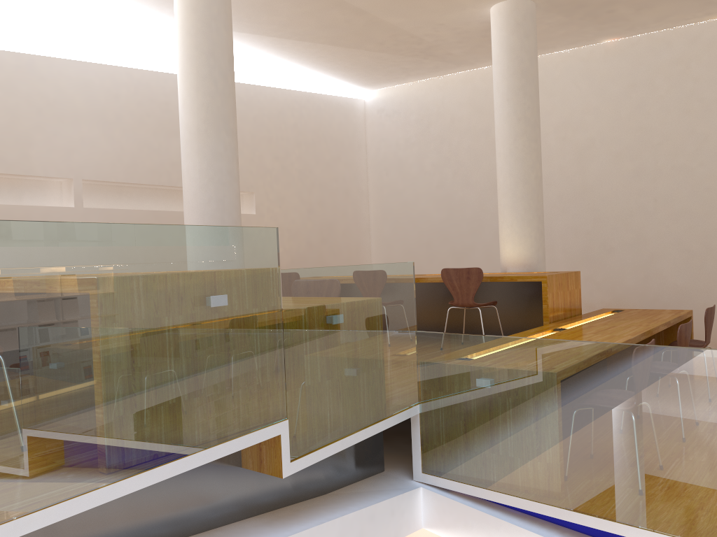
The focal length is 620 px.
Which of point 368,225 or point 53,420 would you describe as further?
point 368,225

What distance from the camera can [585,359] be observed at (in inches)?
107

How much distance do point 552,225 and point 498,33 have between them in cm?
250

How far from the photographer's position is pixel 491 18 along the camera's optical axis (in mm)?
5994

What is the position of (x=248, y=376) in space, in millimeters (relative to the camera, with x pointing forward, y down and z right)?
(2301, 401, -409)

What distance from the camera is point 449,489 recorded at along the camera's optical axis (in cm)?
324

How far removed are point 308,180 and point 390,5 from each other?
8.95 ft

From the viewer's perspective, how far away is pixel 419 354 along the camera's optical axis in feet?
11.0

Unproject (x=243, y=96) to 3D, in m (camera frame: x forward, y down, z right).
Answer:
(7.27, -2.02, -1.35)

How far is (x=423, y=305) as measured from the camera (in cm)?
646

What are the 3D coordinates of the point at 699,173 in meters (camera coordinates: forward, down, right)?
(6.43, -0.98, 3.54)

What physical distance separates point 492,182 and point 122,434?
6686mm

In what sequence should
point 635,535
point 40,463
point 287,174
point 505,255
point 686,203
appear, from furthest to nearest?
point 287,174, point 686,203, point 505,255, point 635,535, point 40,463

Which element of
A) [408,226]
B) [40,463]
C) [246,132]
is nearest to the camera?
[40,463]

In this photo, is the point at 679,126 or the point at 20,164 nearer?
the point at 20,164

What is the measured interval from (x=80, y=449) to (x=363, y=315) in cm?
147

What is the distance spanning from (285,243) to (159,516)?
5.64 meters

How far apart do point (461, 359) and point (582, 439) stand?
687 millimetres

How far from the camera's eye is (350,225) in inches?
345

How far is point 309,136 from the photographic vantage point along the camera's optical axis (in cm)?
814

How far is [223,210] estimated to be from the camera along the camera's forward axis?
4.60 meters

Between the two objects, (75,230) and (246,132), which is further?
(246,132)

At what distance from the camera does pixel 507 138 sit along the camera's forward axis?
231 inches
